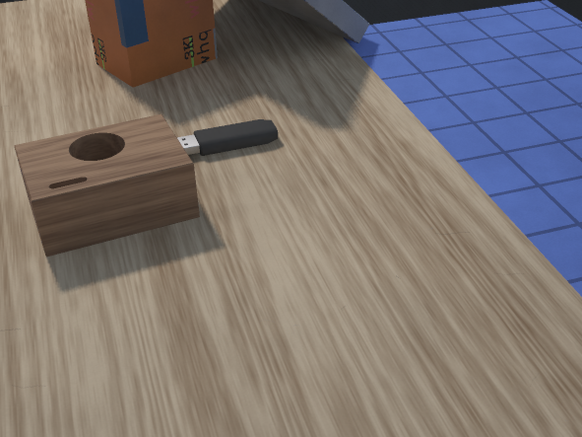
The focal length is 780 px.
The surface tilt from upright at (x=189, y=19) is 0 degrees.
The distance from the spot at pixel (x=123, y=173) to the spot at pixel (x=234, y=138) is 8.1 centimetres.
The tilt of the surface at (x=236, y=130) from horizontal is 1 degree.
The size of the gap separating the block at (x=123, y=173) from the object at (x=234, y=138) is 0.6 centimetres.
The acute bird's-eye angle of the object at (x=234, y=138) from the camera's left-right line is 19 degrees.
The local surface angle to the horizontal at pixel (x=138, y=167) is 0 degrees.
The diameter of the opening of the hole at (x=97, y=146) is 2.5 centimetres.
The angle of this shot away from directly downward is 54 degrees.
